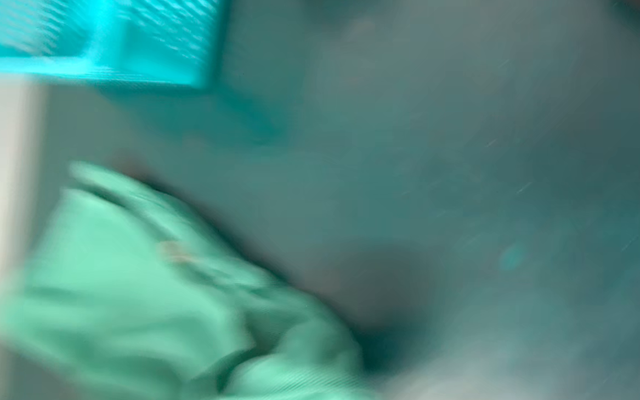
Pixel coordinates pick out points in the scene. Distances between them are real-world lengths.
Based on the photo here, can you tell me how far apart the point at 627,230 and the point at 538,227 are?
47 millimetres

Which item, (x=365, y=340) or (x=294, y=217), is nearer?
(x=365, y=340)

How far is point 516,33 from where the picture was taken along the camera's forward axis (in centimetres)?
24.9

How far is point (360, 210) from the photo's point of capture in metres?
0.299

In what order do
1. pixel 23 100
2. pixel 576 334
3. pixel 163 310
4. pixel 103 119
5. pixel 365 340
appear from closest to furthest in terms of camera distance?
pixel 576 334 < pixel 365 340 < pixel 163 310 < pixel 103 119 < pixel 23 100

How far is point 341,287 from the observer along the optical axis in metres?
0.296

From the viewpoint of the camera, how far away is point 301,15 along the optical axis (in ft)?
1.243

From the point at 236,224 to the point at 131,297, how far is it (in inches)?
6.04

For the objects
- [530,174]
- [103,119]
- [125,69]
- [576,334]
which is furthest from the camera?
[103,119]

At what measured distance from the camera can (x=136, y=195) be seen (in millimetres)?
440

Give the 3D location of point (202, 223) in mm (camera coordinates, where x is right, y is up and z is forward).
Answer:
(-117, -25, 405)

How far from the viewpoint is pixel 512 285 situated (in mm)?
218

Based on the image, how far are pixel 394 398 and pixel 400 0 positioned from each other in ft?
0.962

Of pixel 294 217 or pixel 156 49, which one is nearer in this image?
pixel 294 217

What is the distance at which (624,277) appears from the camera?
7.20 inches

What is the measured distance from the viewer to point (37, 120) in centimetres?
70.7

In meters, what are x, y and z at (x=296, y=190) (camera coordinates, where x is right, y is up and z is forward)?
(-0.018, 0.007, 0.343)

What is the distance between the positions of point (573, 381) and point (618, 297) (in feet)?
0.175

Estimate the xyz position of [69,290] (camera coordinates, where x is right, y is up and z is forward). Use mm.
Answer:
(-294, -105, 488)

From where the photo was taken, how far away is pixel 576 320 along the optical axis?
0.634 feet

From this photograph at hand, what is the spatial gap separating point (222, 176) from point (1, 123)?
47.9 cm

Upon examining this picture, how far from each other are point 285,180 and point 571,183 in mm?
234
